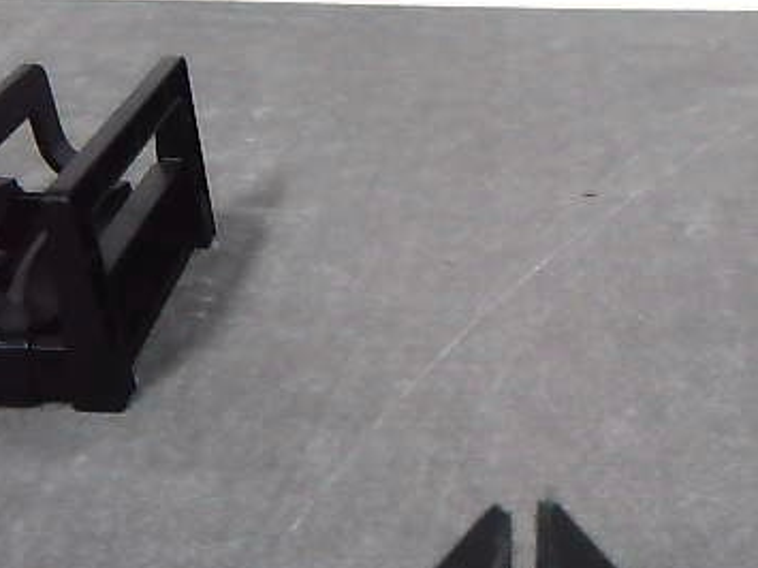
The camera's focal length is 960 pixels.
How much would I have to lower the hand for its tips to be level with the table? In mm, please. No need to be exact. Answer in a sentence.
The drop is 113 mm.

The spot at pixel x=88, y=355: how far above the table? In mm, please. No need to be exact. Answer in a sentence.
Its height is 20 mm.

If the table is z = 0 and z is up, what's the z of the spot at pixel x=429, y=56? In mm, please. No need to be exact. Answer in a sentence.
It's 0 mm up.

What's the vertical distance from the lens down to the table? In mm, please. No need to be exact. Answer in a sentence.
The camera is at 206 mm.

